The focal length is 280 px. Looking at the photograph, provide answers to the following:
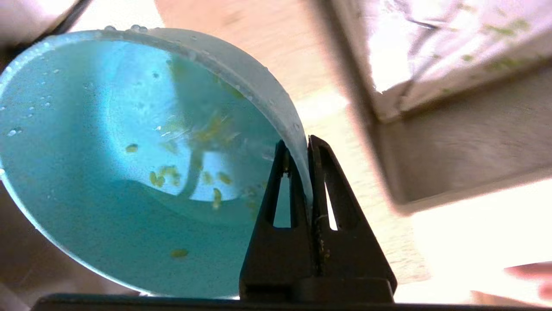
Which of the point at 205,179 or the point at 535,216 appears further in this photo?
the point at 535,216

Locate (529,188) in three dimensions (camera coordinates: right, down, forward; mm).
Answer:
(241, 30, 259)

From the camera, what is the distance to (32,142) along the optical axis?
11.7 centimetres

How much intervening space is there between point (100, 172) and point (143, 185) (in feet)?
0.08

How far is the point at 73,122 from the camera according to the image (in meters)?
0.13

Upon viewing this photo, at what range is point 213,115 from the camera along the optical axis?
0.14 meters

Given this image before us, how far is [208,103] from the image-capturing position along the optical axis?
13.8cm

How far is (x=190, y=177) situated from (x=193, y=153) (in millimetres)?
17

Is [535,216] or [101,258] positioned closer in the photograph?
[101,258]

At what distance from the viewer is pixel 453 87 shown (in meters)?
0.41

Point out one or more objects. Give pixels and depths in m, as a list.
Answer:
- teal bowl [129, 173]: 0.159 m

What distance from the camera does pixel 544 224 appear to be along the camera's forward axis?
0.898 feet

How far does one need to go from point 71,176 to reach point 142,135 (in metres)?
0.04

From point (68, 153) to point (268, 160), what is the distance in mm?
97

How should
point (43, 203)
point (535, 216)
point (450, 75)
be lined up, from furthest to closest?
point (450, 75), point (535, 216), point (43, 203)

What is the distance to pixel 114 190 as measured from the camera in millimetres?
153

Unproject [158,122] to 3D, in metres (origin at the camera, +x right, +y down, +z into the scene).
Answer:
(-0.063, -0.018, 0.147)

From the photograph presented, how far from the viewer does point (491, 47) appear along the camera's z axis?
37.6cm
